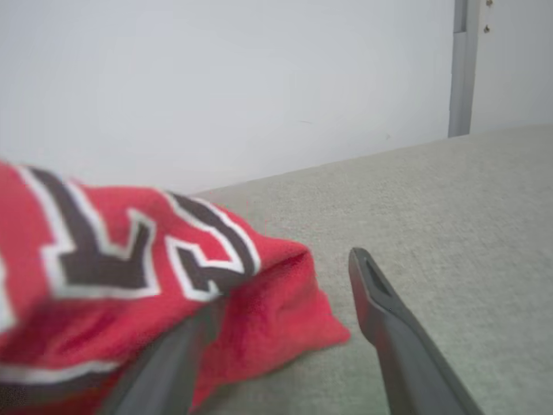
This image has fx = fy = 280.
Input: Which one is closer to the lens, the point at (169, 313) or the point at (158, 151), in this image?
1: the point at (158, 151)
2: the point at (169, 313)
Output: 2: the point at (169, 313)
Input: What's the z-distance of the point at (468, 354) from the camera?
1: 28.0 cm
2: 13.4 cm
Output: 2: 13.4 cm
Input: Depth estimate for the point at (140, 98), please.
1: 47.4 cm
2: 16.4 cm
3: 9.7 cm
4: 27.9 cm
Output: 1: 47.4 cm
Input: Guess how far the point at (199, 53) is from the lens.
1: 44.1 cm
2: 23.8 cm
Output: 1: 44.1 cm
